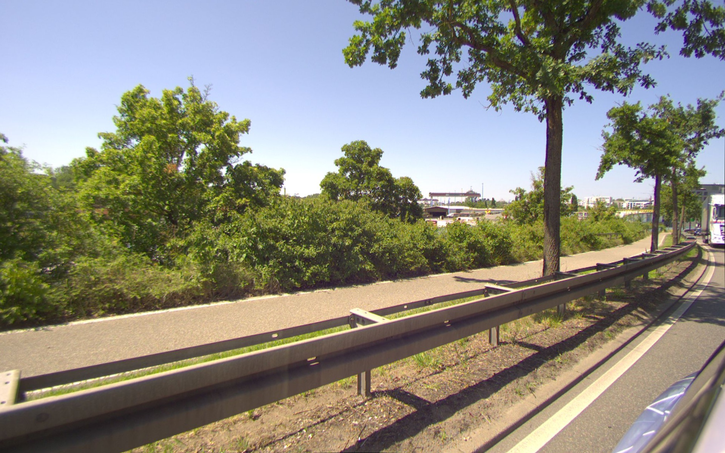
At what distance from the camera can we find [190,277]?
5647 mm

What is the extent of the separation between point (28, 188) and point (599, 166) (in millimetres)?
17349

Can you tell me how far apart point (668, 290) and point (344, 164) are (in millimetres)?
12386

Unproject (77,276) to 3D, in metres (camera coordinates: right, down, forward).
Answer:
(-3.61, 0.68, 4.84)

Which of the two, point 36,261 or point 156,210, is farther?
point 156,210

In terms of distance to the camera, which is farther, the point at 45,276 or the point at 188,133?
the point at 188,133

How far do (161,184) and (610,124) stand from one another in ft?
59.8

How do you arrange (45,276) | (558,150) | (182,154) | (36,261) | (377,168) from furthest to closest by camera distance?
(377,168) → (182,154) → (558,150) → (36,261) → (45,276)

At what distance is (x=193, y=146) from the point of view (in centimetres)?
854

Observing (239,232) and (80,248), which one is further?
(239,232)

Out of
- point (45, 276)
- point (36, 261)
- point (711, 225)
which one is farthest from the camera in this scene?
point (711, 225)

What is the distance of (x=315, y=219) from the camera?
7.37 metres

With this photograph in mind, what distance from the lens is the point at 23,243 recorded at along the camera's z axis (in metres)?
5.18

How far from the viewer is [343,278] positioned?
742 cm

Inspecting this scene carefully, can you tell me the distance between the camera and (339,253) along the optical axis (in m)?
7.48

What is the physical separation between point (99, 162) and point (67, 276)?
13.0 feet

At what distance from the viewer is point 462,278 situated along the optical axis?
8.46 meters

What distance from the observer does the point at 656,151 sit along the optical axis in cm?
1420

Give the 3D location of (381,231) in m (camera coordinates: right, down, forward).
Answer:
(0.53, 0.21, 8.35)

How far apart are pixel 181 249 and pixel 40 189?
8.18 feet

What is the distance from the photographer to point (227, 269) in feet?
20.3

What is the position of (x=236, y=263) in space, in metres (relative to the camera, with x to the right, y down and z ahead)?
(-2.06, 0.68, 6.38)

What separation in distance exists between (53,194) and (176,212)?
234 cm
